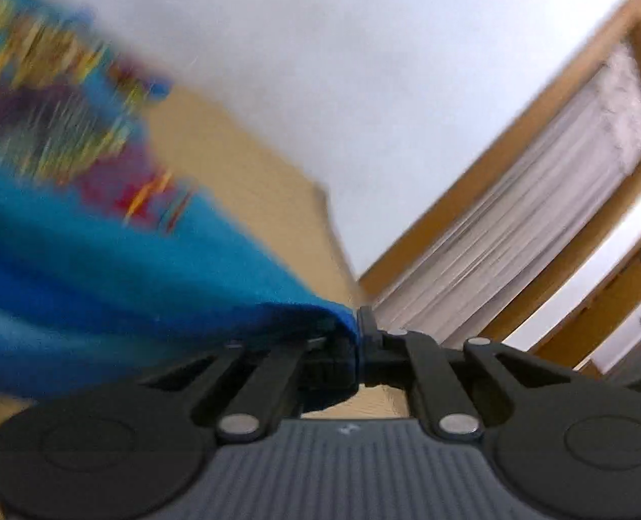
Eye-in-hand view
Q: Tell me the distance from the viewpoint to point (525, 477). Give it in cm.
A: approximately 4.3 cm
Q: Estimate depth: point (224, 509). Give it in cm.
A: approximately 4.2 cm
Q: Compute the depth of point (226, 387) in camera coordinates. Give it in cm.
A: approximately 7.7 cm
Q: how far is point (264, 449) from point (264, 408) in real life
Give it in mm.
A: approximately 10 mm
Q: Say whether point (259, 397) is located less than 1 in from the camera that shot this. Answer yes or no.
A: no
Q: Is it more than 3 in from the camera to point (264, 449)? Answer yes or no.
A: no
